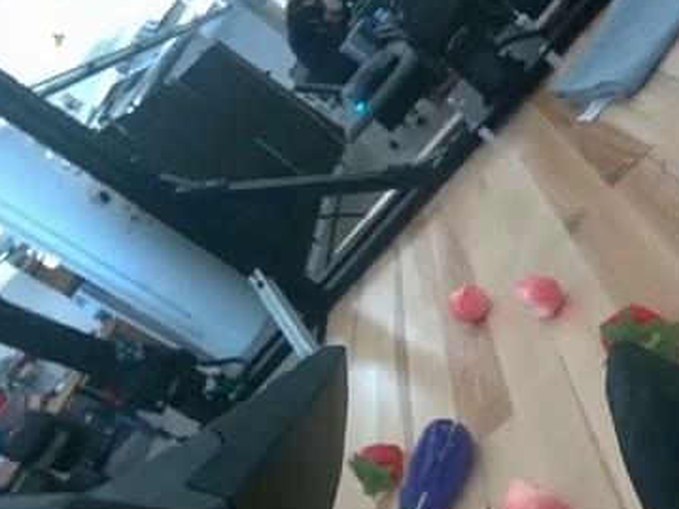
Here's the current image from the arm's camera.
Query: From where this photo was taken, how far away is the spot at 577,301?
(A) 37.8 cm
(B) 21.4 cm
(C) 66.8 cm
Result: A
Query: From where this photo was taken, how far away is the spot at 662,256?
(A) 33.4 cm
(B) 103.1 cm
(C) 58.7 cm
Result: A
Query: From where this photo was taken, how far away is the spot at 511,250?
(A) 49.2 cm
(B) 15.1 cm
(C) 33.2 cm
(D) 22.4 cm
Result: A
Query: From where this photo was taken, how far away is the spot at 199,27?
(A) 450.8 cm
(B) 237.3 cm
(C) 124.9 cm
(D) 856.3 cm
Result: A
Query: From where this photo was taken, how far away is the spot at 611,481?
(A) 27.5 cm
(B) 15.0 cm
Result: A
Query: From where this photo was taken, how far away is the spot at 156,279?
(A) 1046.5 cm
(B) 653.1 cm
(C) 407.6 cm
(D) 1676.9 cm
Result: C
